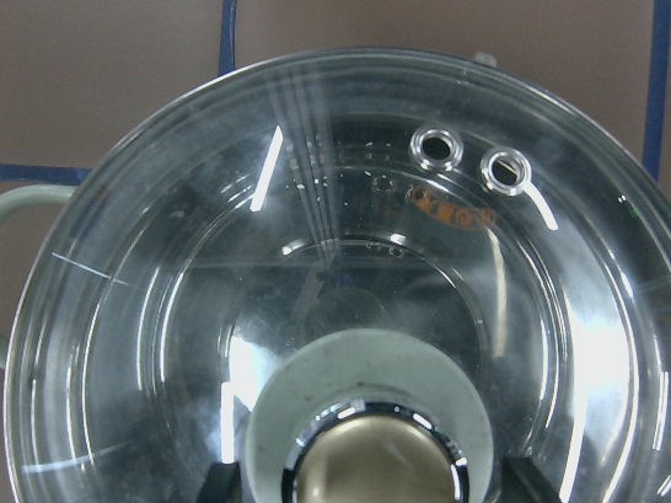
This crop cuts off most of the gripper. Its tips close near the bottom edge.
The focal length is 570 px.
Estimate the distance between the fingertips and the metal-capped knob. Tell me briefly.
=> It measures 0.030 m.
